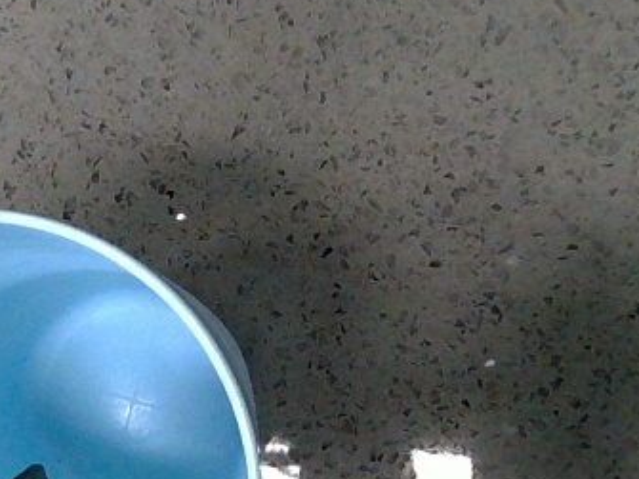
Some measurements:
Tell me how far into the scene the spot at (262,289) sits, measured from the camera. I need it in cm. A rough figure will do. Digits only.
18

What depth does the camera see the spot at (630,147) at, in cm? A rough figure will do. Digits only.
18

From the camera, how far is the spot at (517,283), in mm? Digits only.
178

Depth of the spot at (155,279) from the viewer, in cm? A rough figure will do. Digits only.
10

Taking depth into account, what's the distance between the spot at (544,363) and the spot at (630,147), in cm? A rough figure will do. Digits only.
5

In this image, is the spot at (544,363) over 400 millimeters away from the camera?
nope

